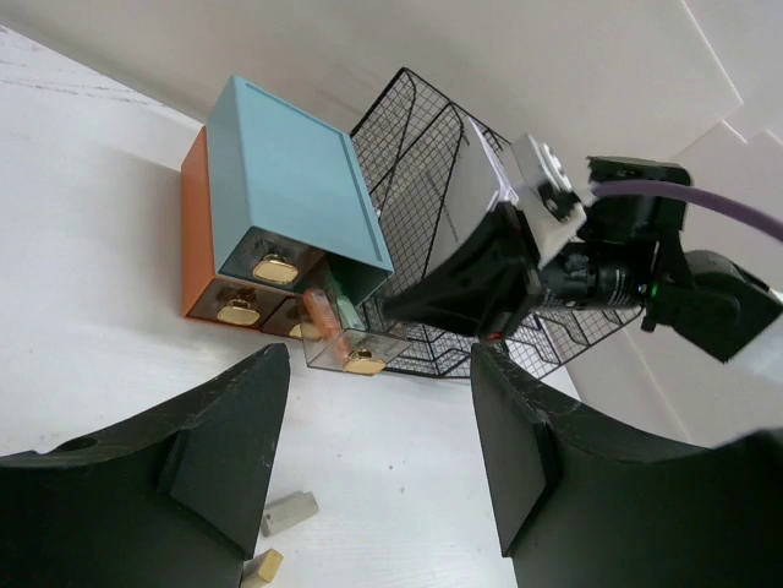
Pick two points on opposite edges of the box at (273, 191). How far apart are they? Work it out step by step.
Real size ~ 17.1 cm
Edge pixels: (212, 195), (364, 186)
Size in the image = sqrt((364 - 212)**2 + (195 - 186)**2) = 152 px
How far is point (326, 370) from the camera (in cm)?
55.8
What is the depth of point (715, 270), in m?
0.339
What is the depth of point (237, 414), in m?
0.102
